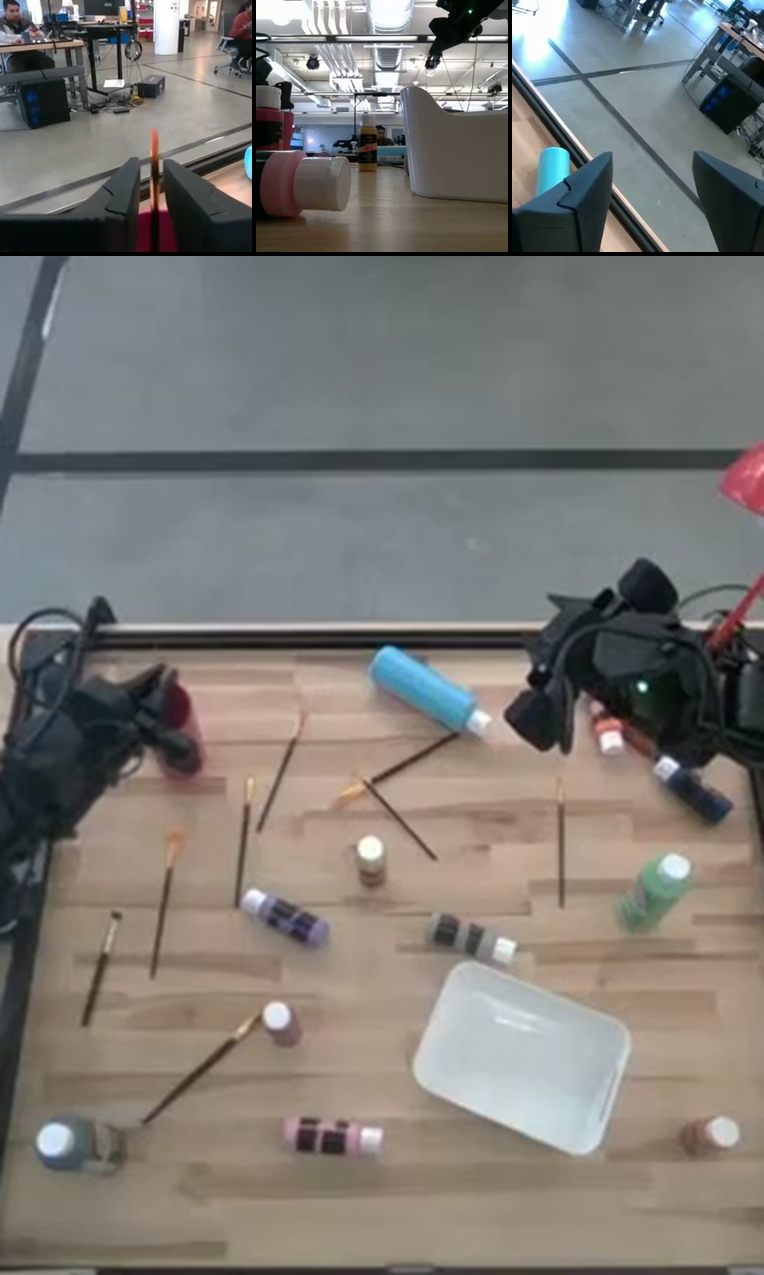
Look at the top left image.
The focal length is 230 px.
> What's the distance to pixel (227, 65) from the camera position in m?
4.42 meters
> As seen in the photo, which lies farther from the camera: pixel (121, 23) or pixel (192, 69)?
Pixel (192, 69)
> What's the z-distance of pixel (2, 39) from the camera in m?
2.54 meters
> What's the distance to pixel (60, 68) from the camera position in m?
2.47 meters
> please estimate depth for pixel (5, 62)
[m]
2.57 meters
